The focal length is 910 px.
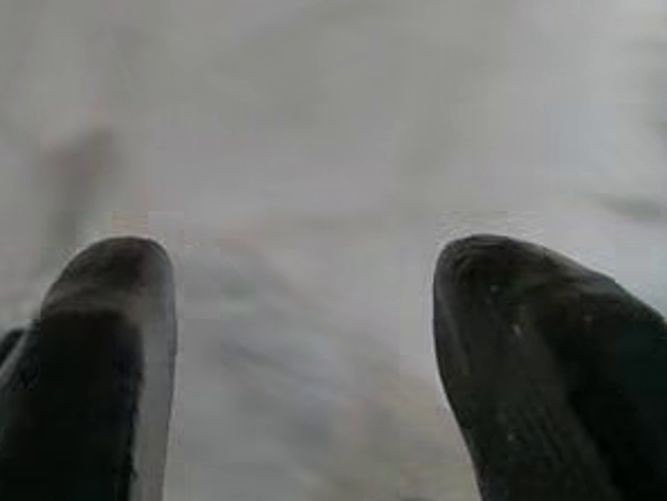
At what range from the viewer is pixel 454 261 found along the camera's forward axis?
0.328ft

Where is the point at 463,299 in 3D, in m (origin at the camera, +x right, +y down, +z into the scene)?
(0.012, 0.005, 0.092)

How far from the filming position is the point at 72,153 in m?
0.739

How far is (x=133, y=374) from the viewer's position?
0.069m

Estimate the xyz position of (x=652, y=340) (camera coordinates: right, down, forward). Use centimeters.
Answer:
(2.4, 0.7, 7.4)

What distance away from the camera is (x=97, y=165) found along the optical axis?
736mm

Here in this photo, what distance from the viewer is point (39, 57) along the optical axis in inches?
29.52

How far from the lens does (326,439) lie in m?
0.640

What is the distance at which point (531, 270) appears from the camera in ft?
0.288

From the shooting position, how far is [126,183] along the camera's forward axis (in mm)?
731

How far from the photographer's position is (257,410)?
652mm
